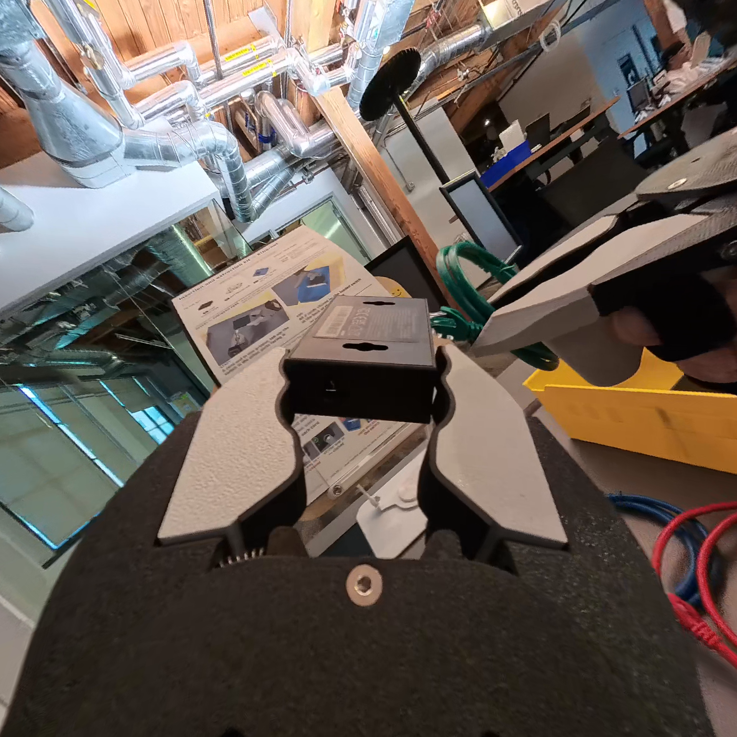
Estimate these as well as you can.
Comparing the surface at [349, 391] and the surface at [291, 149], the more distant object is the surface at [291, 149].
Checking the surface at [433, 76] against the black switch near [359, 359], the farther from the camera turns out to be the surface at [433, 76].
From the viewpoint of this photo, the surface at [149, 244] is 3.31 m away.
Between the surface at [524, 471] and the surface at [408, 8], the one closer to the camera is the surface at [524, 471].
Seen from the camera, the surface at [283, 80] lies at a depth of 2.94 m.
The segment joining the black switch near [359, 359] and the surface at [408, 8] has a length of 3.55 m.
